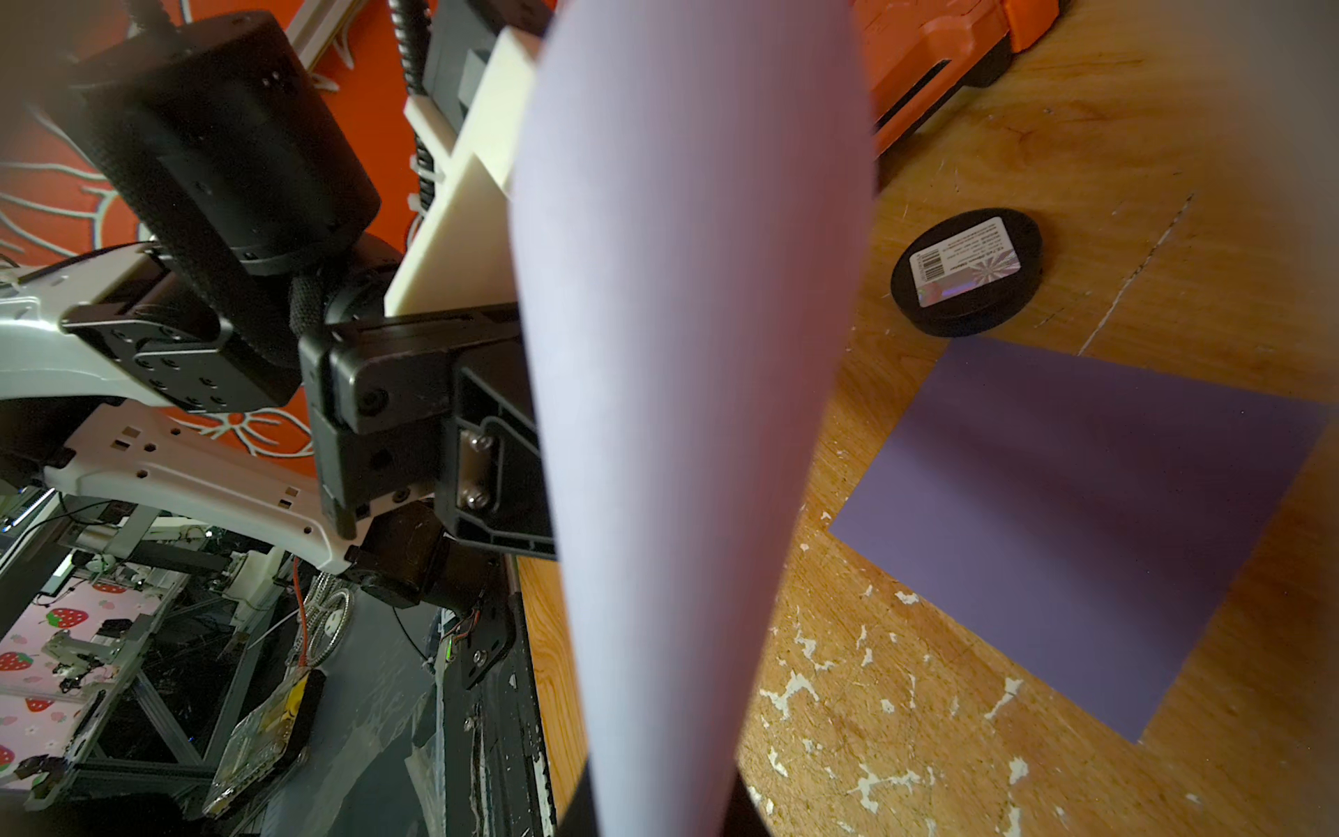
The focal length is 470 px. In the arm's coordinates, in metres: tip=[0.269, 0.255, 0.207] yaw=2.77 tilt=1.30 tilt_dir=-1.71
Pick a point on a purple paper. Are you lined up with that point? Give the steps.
Purple paper: pixel (1067, 498)
Going straight down, the gripper lands at: (940, 790)
Error right in the image: about 0.097 m
Error up in the image: about 0.099 m
Image right, in the arm's axes = (cos(yaw), sin(yaw)) = (cos(2.77), sin(2.77)) = (-0.932, 0.363)
Image up, in the arm's axes = (-sin(yaw), cos(yaw)) = (-0.363, -0.932)
Move = error right * image right + error up * image up = 0.097 * (-0.932, 0.363) + 0.099 * (-0.363, -0.932) = (-0.126, -0.057) m
Target = tip + move = (0.269, 0.255) + (-0.126, -0.057) = (0.143, 0.198) m
Distance to move = sqrt((-0.126)^2 + (-0.057)^2) = 0.138 m
Lined up (within 0.02 m)? 0.138 >= 0.02, so no
